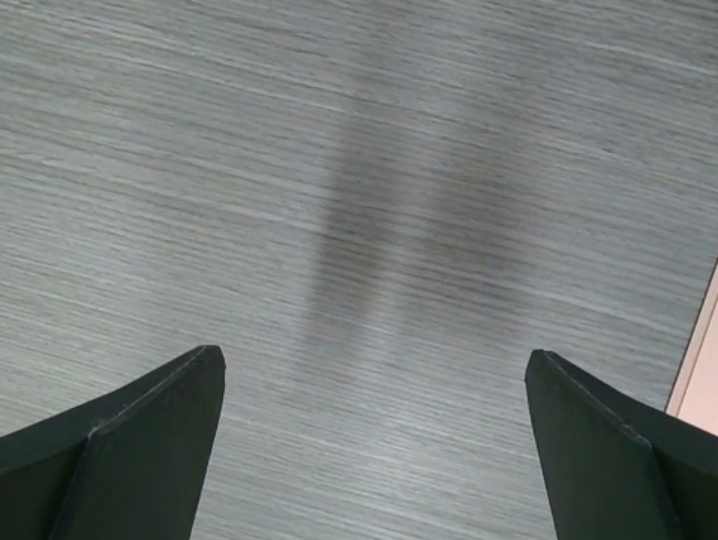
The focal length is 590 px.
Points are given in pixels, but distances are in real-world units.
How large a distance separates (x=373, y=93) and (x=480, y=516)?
173 millimetres

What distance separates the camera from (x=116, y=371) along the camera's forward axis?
24.7cm

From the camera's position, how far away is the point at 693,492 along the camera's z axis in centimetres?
6.8

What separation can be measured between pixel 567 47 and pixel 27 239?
221 mm

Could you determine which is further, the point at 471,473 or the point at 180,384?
the point at 471,473

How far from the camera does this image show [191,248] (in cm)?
23.4

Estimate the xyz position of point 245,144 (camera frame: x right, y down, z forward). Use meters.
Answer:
(-0.043, -0.047, 0.225)

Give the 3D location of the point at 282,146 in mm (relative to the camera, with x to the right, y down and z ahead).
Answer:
(-29, -46, 224)

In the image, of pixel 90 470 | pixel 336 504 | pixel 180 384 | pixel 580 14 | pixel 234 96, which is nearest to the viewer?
pixel 90 470

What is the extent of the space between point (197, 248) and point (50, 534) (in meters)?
0.167

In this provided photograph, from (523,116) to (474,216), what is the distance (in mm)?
40

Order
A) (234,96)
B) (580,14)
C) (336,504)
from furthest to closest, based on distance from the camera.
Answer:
1. (336,504)
2. (234,96)
3. (580,14)

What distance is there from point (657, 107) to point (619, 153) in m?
0.020

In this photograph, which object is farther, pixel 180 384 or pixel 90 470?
pixel 180 384

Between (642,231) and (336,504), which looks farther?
(336,504)

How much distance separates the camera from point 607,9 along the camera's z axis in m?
0.201

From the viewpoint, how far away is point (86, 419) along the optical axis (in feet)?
0.314

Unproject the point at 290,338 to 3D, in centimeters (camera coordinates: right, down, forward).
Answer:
(-2.7, 2.7, 23.5)

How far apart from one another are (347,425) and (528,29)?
16.4 centimetres

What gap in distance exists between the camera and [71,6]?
0.742ft

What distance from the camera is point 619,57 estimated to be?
0.666 ft

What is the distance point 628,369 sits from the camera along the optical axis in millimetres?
219

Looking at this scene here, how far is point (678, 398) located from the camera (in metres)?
0.217
